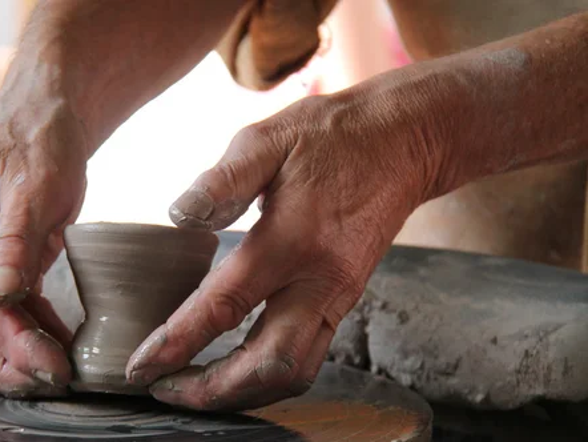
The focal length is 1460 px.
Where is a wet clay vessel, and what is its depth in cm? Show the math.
Location: (128, 292)
Edge pixels: (77, 390), (162, 226)
Span in the image = √((162 − 77)² + (390 − 226)²) = 185 px
True span ≈ 8.0 cm
Distance = focal length × true span / span in the image = 1460 × 8.0 / 185 = 63.1 cm
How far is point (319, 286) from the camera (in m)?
0.61
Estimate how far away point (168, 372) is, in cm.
60.8
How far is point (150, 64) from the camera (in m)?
0.88
